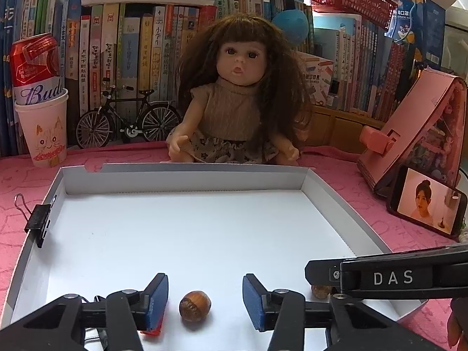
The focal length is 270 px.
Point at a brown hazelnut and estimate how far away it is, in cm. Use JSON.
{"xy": [195, 304], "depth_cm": 16.3}
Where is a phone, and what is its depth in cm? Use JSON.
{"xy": [428, 200], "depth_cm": 31.8}
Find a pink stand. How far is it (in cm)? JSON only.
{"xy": [420, 125], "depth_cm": 29.6}
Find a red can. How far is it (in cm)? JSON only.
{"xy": [36, 62], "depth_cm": 23.1}
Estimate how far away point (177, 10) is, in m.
0.330
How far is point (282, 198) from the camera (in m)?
0.318
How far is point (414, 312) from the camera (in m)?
0.153
